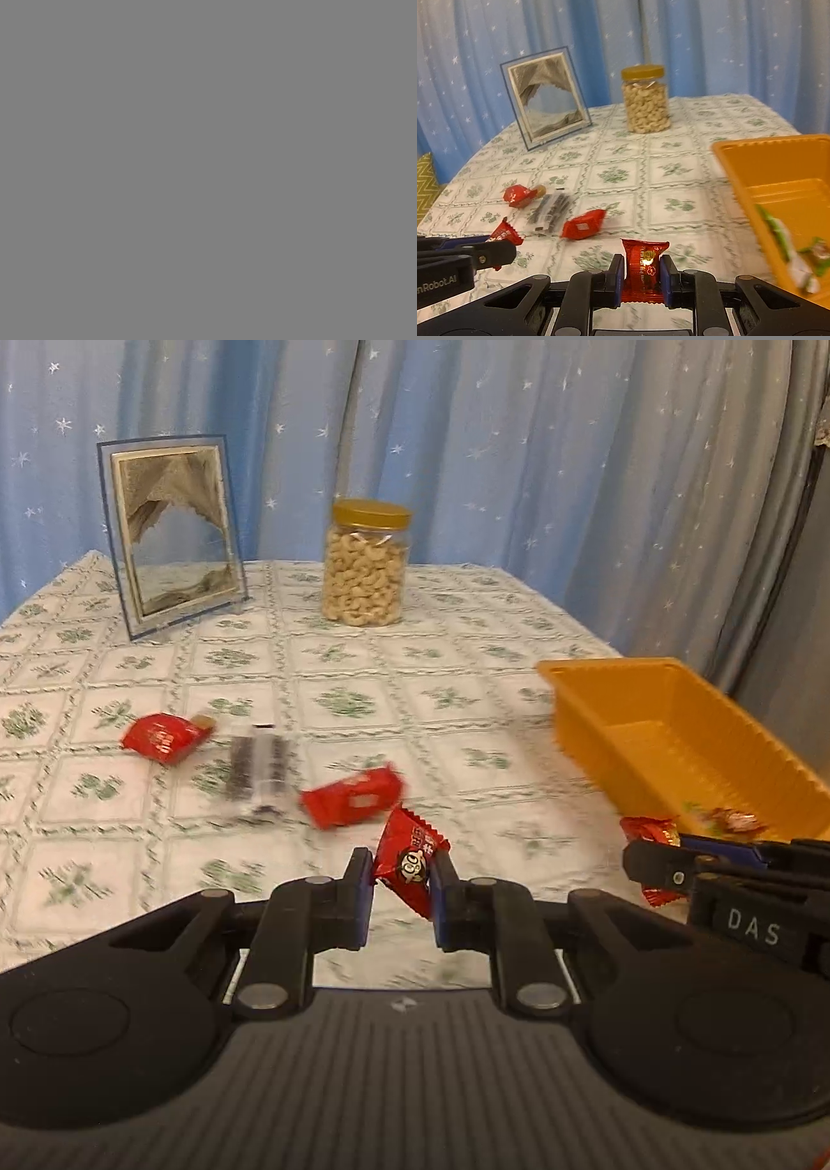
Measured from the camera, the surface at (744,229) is 262 millimeters away.
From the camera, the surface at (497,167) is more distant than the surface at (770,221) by 307 millimeters.
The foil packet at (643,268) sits 124 millimeters from the camera.
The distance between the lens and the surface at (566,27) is 732 millimeters.
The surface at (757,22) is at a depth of 675 millimeters.
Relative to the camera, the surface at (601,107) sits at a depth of 787 millimeters.
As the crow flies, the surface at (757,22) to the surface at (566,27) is 632 millimeters.
